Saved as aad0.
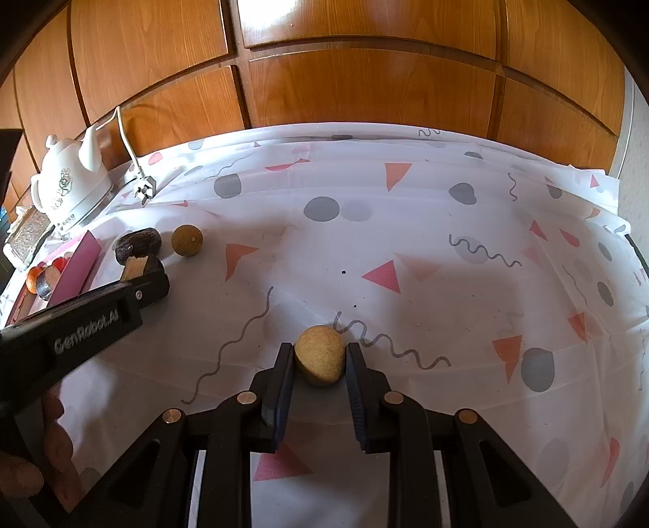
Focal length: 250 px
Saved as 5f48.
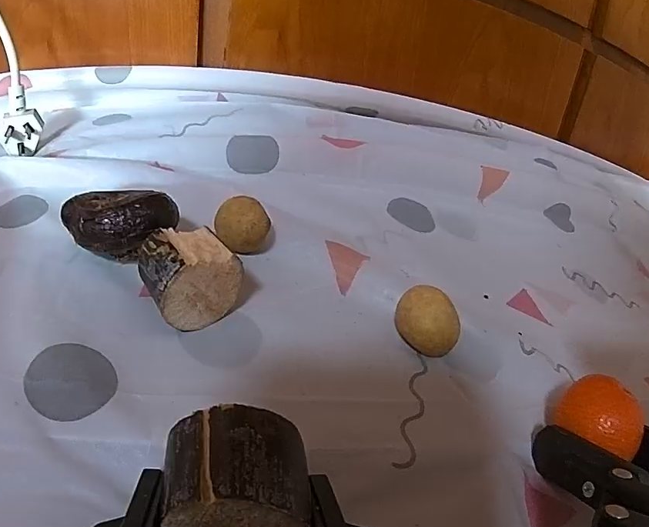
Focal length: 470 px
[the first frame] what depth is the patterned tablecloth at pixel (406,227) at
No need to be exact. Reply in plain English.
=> That's 0.19 m.
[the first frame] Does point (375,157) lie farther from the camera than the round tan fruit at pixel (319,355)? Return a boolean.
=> True
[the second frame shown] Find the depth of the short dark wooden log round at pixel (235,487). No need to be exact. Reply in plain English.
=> Its depth is about 0.08 m.
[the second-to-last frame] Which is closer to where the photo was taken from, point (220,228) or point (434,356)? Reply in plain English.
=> Point (434,356) is closer to the camera.
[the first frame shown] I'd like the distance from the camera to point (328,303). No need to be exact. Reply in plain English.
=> Estimated at 0.15 m.
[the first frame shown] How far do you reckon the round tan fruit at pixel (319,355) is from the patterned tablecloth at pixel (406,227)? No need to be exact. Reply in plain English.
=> roughly 0.13 m
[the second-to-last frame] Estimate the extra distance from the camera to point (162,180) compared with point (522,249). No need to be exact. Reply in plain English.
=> My estimate is 0.14 m.
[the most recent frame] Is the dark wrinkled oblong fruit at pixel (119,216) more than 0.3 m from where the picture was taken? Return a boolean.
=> False
